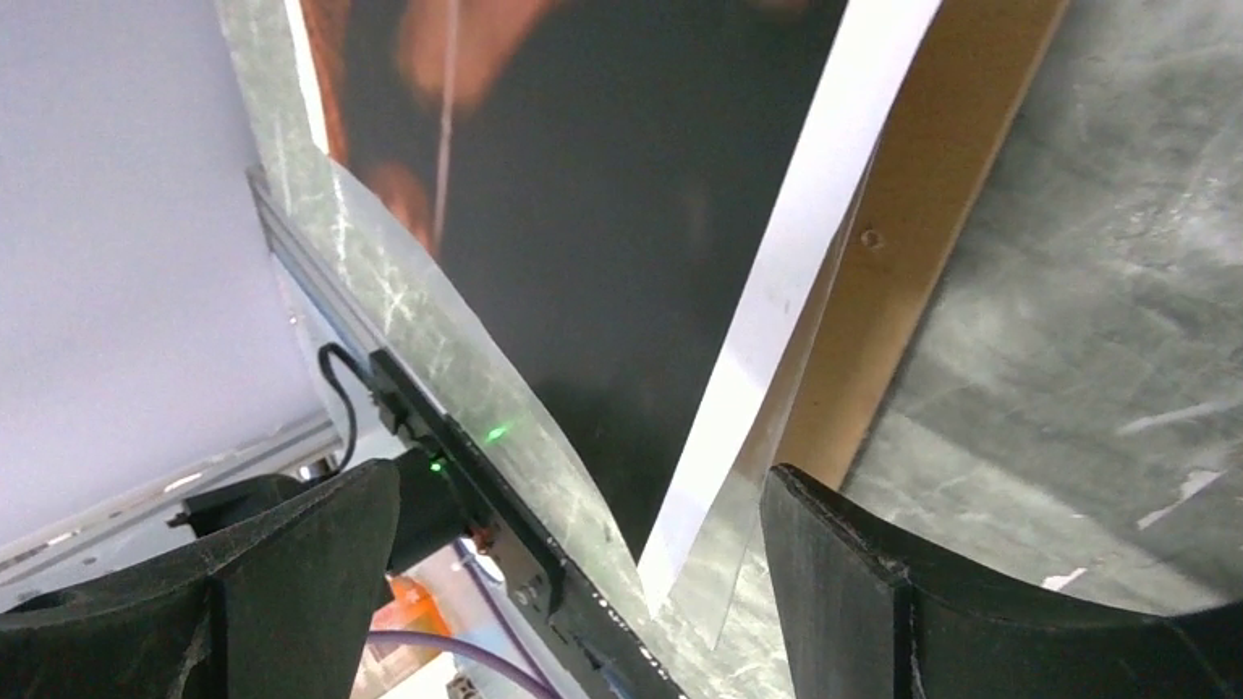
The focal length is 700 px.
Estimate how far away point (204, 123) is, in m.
0.484
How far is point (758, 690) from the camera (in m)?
0.268
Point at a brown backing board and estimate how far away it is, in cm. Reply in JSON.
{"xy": [978, 60], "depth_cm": 11.1}
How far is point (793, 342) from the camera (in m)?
0.167
